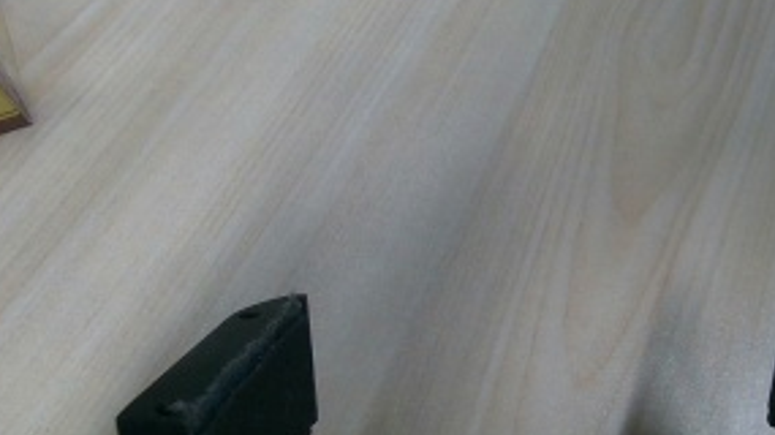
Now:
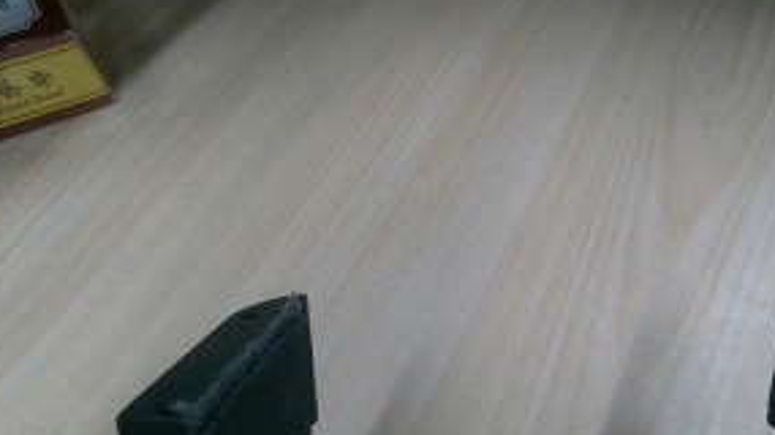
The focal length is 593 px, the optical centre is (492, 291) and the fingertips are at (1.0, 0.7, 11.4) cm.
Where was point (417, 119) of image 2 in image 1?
[352, 119]
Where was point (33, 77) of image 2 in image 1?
out of view
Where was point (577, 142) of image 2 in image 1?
[522, 134]
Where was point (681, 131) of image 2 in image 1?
[631, 116]
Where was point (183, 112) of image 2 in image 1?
[106, 124]
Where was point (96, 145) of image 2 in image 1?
[14, 164]
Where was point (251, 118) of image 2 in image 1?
[178, 126]
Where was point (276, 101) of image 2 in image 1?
[203, 107]
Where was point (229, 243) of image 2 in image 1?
[156, 260]
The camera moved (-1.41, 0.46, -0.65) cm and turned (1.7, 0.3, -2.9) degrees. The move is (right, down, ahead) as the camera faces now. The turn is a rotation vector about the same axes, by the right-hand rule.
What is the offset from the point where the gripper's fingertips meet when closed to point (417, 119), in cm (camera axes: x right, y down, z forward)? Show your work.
Match in image 1: (352, 119)
Lens distortion: small
Corrected for the turn = (352, 119) rotated by (-1.7, -0.3, 2.9) degrees = (358, 131)
Disparity in x = 358 - 417 = -59 px
Pixels from centre = 358 - 492 = -134 px
Depth = (focal length × move right - pixels from centre × move ahead) / disparity = (593 × (-1.41) - (-134) × (-0.65)) / (-59) = (-836.13 - 87.1) / (-59) = -923.23 / (-59) = 15.6 cm
Right of the camera = (x - centre x) × depth / focal length = (417 - 492) × 15.6 / 593 = -2.0 cm
Down from the camera = (y - centre y) × depth / focal length = (119 - 291) × 15.6 / 593 = -4.5 cm
From the fingertips = (right, down, depth) - fingertips = (-2.0, -4.5, 15.6) - (1.0, 0.7, 11.4) = (-3.0, -5.2, 4.2) cm
If I closed now, would that point be between the fingertips? no
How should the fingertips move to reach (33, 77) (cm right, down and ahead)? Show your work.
Match in image 1: out of view, so can't triangulate
Estimated depth ≈ 13.7 cm
Right of the camera = (x - centre x) × depth / focal length = (33 - 492) × 13.7 / 593 = -10.6 cm
Down from the camera = (y - centre y) × depth / focal length = (77 - 291) × 13.7 / 593 = -4.9 cm
From the fingertips = (right, down, depth) - fingertips = (-10.6, -4.9, 13.7) - (1.0, 0.7, 11.4) = (-11.6, -5.6, 2.3) cm
If I closed now, would that point be between the fingertips? no
